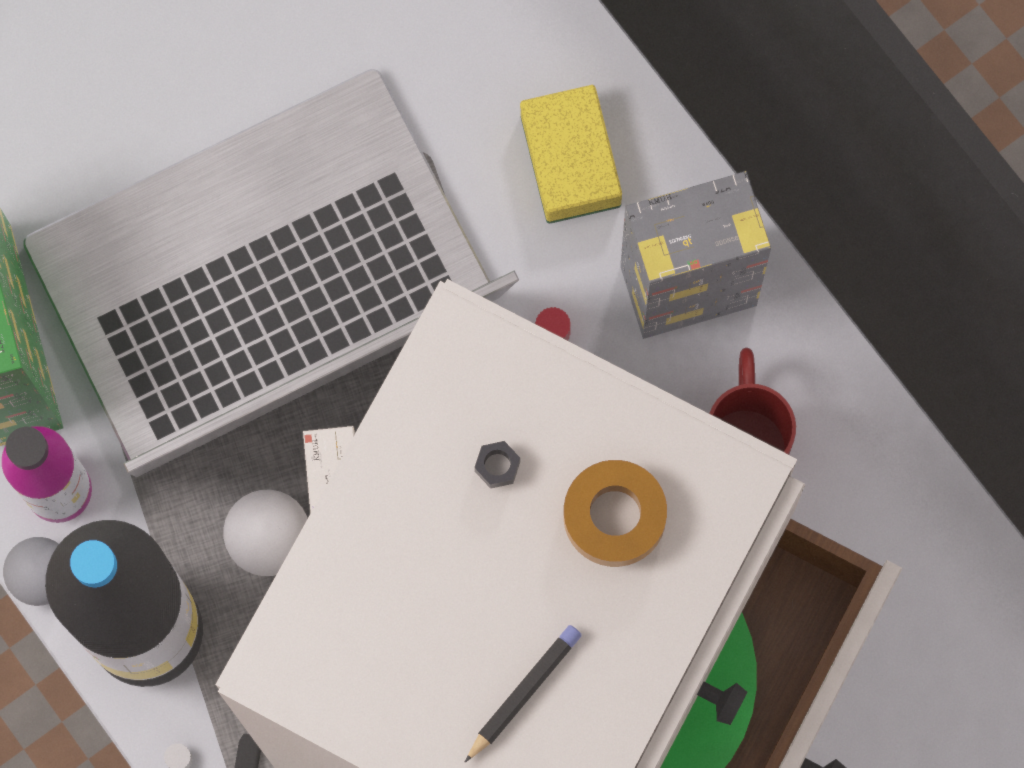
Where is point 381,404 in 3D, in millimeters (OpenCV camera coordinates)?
(-83, 13, 2079)

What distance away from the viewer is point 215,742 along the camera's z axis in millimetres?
2521

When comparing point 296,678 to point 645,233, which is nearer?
point 296,678

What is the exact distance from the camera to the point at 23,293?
8.382ft

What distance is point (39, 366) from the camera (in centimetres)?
251.6

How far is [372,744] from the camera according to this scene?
2031mm

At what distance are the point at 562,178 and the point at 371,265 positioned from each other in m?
0.166

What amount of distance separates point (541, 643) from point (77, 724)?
1498 mm

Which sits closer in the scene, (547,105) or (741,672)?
(741,672)

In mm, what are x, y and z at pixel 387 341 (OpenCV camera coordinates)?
(-91, -31, 2382)

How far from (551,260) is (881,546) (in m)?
0.346

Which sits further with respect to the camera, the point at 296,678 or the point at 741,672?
the point at 741,672

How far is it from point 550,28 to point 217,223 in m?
0.314

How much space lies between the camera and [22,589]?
250.3cm

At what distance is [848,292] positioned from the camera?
9.962 feet

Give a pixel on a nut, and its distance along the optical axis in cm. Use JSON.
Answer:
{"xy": [491, 451], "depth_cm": 205.9}

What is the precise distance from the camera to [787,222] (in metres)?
3.072

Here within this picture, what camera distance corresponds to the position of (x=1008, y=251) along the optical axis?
251.3cm
